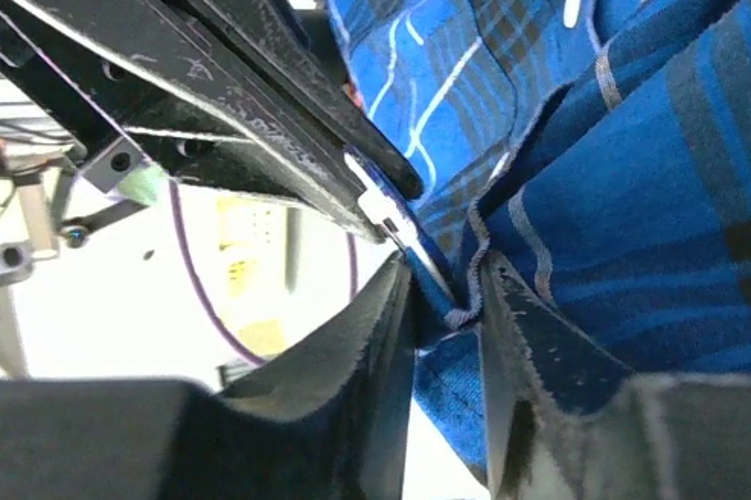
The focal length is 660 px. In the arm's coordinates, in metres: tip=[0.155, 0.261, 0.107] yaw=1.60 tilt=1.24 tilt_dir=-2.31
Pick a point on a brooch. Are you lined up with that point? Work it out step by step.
Brooch: at (386, 214)
Going straight down, the gripper lands at: (447, 259)
Gap right in the image ~ -0.001 m
Gap up in the image ~ 0.011 m
Image right, in the arm's axes = (cos(yaw), sin(yaw)) = (cos(1.60), sin(1.60)) = (-0.029, 1.000)
Image up, in the arm's axes = (-sin(yaw), cos(yaw)) = (-1.000, -0.029)
Move = gap right * image right + gap up * image up = -0.001 * (-0.029, 1.000) + 0.011 * (-1.000, -0.029) = (-0.011, -0.001) m
Target = tip + move = (0.155, 0.261) + (-0.011, -0.001) = (0.144, 0.260) m
Distance to move = sqrt((-0.011)**2 + (-0.001)**2) = 0.011 m
Lined up (within 0.02 m)? 0.011 < 0.02, so yes
